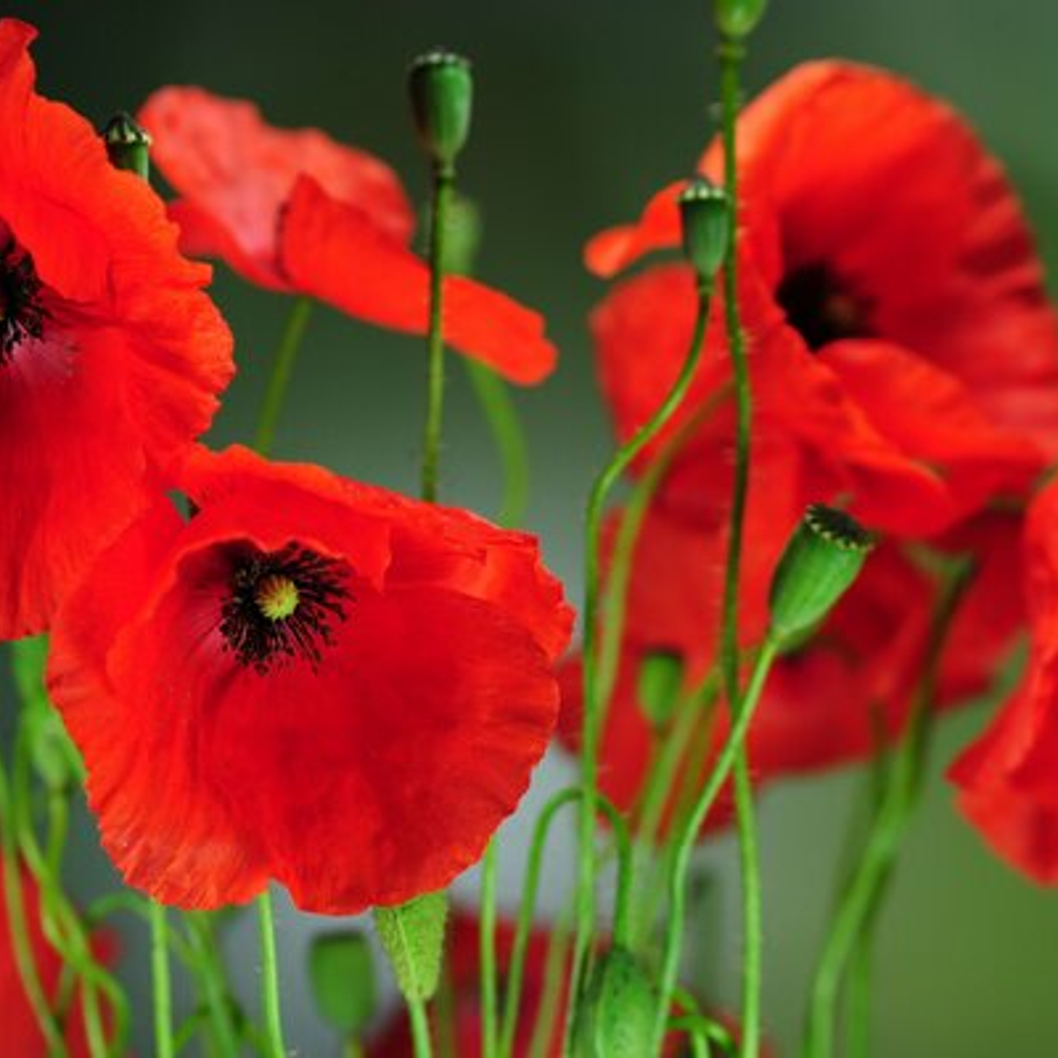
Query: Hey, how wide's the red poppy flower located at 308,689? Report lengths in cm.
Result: Around 5.9 cm, I'd say.
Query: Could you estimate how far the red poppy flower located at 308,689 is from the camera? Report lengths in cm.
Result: Roughly 36.7 cm.
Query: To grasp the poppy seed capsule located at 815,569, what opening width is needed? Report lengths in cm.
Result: Roughly 0.9 cm.
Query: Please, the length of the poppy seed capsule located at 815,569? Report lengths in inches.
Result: Looks like 0.7 in.
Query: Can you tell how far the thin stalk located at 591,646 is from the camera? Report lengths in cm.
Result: 36.8 cm.
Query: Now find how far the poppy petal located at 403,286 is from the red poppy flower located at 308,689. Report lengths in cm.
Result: Roughly 5.7 cm.
